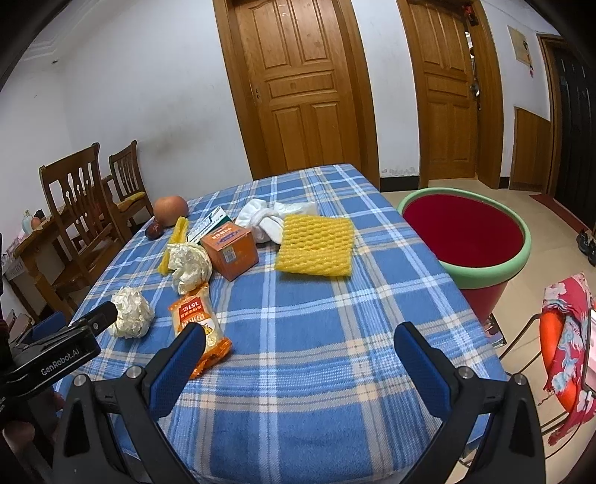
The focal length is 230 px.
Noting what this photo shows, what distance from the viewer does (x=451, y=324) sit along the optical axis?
0.493 ft

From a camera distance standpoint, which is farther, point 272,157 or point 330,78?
point 272,157

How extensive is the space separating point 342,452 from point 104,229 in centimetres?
128.5

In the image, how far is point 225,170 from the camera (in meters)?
1.657

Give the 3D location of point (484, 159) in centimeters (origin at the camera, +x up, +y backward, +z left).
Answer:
(98.5, -154.7, -183.8)

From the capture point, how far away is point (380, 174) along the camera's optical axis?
1627mm

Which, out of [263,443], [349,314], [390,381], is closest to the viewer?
[263,443]

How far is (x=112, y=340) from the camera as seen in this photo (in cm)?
19.6

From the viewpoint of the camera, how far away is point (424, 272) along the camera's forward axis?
0.201 m

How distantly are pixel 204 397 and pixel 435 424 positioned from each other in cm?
16.3

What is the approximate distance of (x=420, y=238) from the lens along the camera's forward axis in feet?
0.803

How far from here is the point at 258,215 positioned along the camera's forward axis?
0.272 metres

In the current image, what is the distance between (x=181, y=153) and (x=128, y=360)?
6.066 ft

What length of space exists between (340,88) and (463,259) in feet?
5.431

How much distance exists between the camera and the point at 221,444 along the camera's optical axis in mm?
109

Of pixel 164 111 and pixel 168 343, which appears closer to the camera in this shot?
pixel 168 343

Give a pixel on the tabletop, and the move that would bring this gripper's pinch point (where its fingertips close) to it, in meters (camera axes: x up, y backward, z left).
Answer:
(317, 335), offset (-0.024, -0.044, -0.013)

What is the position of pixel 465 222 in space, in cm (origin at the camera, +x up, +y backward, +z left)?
(7.7, -38.4, -35.1)
